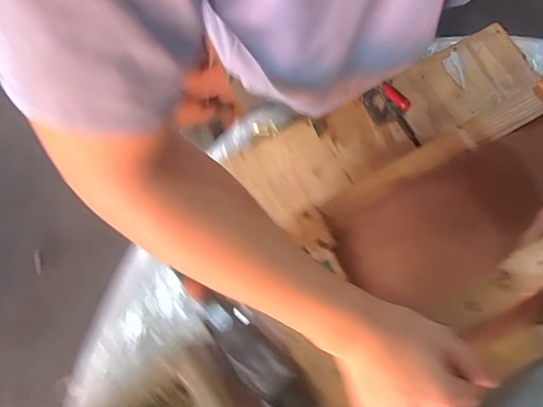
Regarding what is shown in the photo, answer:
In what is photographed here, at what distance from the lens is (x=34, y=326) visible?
4.943 feet

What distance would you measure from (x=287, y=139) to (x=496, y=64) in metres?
0.365

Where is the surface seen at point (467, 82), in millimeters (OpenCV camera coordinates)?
(315, -192, 601)

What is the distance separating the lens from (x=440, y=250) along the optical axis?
51.4 cm

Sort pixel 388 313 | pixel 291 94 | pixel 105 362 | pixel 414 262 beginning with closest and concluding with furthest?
1. pixel 388 313
2. pixel 291 94
3. pixel 414 262
4. pixel 105 362

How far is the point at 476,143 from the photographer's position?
0.529m

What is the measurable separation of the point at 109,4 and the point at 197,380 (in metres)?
0.423

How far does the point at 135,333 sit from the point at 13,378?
1074 mm

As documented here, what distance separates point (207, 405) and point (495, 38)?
2.175ft

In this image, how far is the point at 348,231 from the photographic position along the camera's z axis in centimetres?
52.1

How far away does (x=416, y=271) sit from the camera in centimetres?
50.3

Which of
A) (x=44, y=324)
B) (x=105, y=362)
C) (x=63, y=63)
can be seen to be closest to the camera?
(x=63, y=63)

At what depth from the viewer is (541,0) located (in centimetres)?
132.0

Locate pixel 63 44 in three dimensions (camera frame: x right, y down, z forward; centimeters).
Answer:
(-9.0, -7.1, 19.3)

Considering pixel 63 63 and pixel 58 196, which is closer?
pixel 63 63

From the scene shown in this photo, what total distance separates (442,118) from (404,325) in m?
0.358

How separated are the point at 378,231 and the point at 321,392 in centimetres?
19.7

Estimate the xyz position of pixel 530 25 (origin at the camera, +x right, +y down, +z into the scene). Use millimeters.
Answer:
(981, -670, 1349)

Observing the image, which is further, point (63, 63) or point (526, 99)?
point (526, 99)

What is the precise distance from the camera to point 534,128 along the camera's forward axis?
20.69 inches

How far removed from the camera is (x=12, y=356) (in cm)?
147.2

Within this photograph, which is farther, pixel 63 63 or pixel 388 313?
pixel 388 313

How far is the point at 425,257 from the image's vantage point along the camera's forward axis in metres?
0.511
